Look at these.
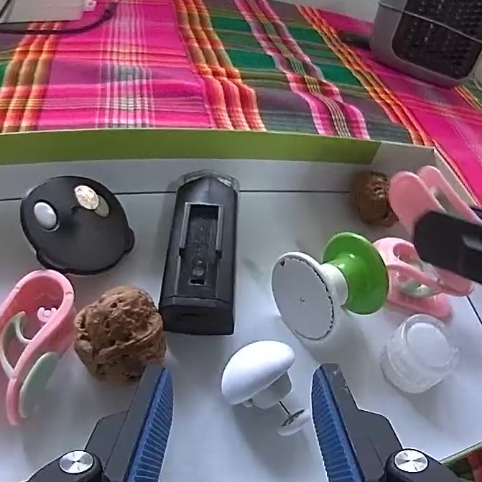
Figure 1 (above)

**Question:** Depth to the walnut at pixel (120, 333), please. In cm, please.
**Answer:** 12.3 cm.

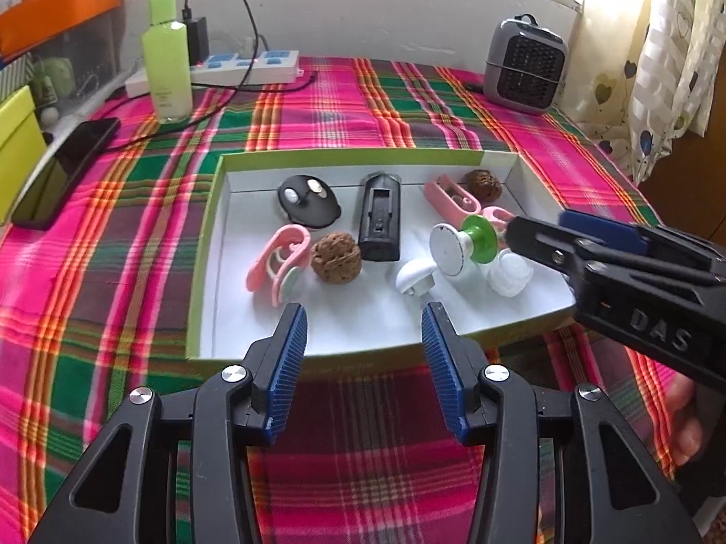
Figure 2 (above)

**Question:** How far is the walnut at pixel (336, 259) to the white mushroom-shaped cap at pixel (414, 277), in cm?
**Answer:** ~4.3 cm

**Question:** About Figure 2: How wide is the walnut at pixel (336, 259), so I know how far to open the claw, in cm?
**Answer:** Something like 2.7 cm.

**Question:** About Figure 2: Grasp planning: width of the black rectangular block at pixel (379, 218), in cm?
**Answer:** Close to 2.5 cm.

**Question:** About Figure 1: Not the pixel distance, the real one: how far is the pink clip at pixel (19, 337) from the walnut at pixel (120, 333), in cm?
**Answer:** The distance is about 3.4 cm.

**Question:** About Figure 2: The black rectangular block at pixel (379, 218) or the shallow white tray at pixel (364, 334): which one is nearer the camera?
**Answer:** The shallow white tray is nearer the lens.

